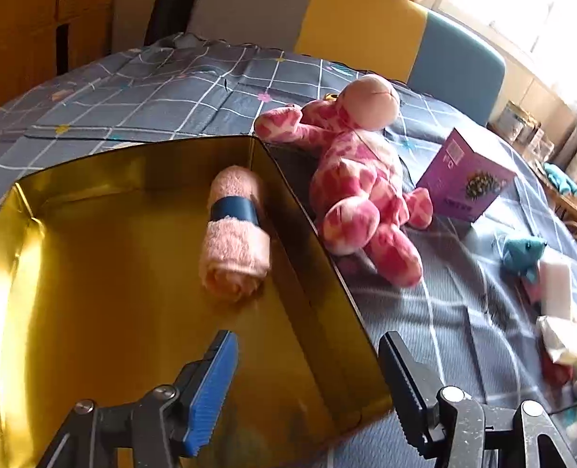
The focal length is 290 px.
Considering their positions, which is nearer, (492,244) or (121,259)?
(121,259)

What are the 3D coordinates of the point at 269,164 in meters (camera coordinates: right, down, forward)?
(-0.018, -0.065, 0.265)

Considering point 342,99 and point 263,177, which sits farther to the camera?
point 342,99

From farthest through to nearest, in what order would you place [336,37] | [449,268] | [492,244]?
[336,37]
[492,244]
[449,268]

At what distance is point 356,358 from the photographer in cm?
16.0

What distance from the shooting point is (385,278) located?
249 millimetres

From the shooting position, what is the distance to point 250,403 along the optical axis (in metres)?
0.165

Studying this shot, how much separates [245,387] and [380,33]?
3.247 feet

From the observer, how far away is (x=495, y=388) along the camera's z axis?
0.198 metres

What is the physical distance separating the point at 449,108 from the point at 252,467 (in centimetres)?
91.6

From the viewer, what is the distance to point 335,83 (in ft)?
2.011

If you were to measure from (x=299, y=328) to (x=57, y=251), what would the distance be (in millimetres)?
234

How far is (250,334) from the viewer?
0.651ft

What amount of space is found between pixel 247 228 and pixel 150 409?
0.514ft

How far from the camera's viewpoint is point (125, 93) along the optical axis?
1.504 feet

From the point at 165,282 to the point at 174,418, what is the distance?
162mm

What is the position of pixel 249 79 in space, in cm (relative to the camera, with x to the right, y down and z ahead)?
(-8.9, -33.9, 56.7)

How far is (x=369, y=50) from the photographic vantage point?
30.29 inches

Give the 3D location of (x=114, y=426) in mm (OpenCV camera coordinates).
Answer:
(-52, 54, 59)

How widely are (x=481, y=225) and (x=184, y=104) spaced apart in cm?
52.6

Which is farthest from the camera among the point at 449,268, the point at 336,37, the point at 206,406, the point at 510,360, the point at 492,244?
the point at 336,37

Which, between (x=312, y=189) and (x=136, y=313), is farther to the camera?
(x=312, y=189)

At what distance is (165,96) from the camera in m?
0.440
